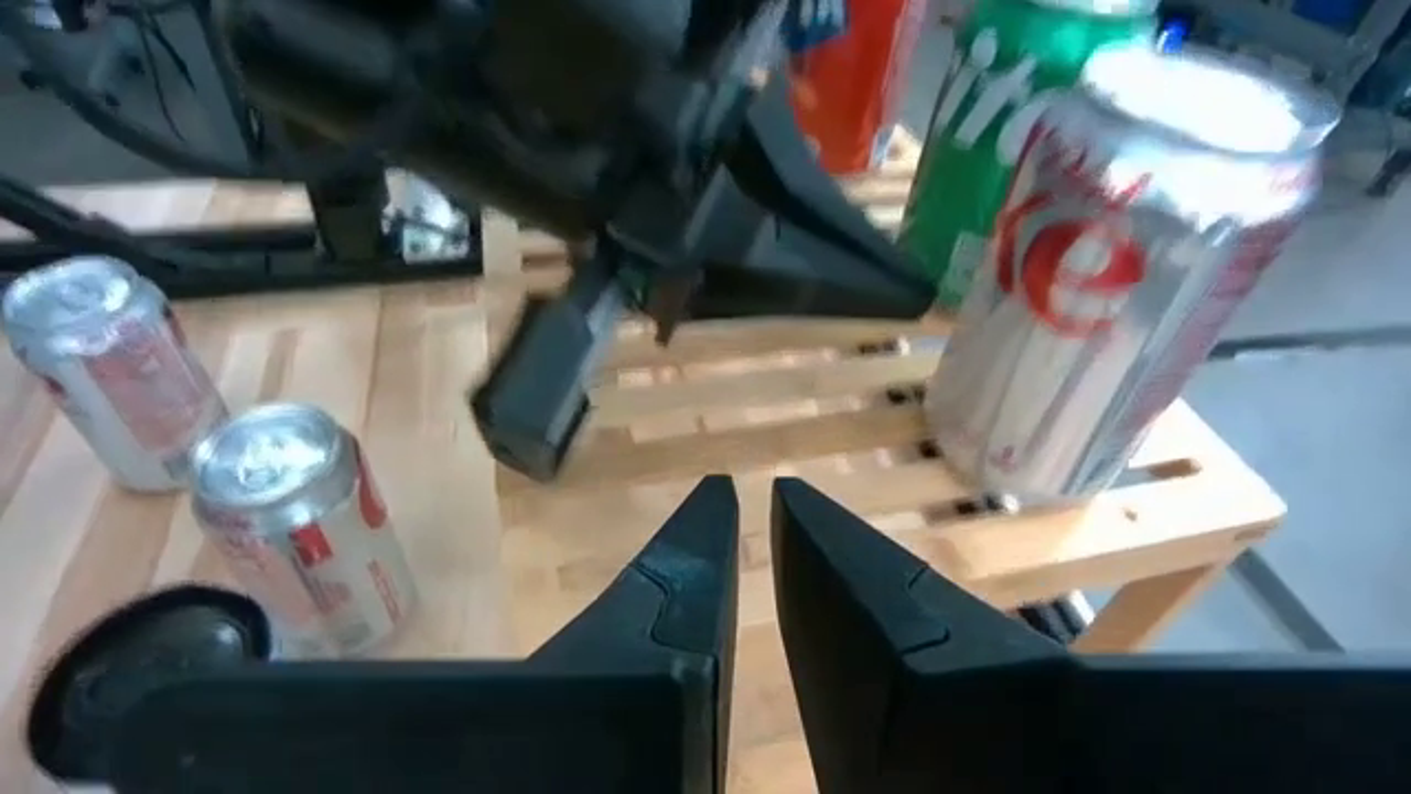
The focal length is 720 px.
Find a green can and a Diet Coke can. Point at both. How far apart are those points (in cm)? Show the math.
Green can: at (1026, 40), depth ≈ 22.9 cm
Diet Coke can: at (1162, 186), depth ≈ 15.9 cm
Offset across the image ≈ 6.7 cm
Depth offset = 22.9 - 15.9 = 7.0 cm
Distance = √(offset across the image² + depth offset²) = √(6.7² + 7.0²) = 9.7 cm
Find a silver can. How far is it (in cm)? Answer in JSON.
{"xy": [91, 320], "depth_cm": 33.7}
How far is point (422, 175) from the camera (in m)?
0.203
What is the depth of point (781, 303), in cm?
20.9
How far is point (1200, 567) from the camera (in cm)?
25.6
